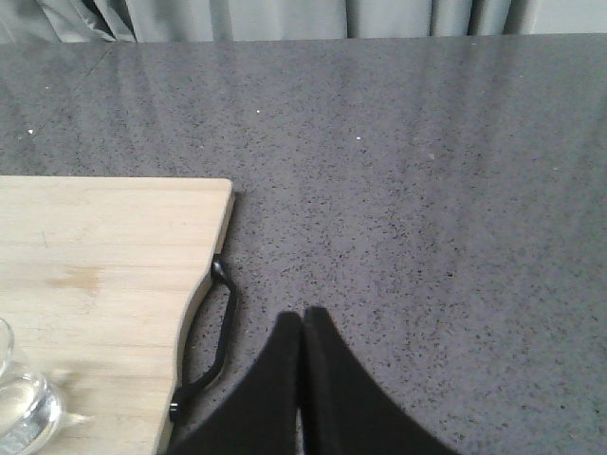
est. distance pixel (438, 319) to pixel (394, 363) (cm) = 4
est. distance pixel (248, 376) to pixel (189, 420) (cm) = 20
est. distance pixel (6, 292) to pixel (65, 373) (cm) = 8
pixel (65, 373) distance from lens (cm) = 26
